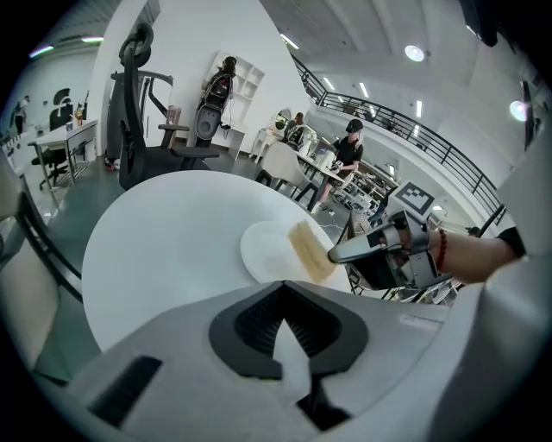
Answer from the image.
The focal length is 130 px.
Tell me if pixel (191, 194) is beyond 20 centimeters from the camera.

yes

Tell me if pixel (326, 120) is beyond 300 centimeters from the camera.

yes

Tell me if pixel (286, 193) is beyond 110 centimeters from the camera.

yes

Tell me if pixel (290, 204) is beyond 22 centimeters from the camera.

yes

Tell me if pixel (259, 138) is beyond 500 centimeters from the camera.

no

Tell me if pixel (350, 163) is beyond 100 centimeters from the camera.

yes

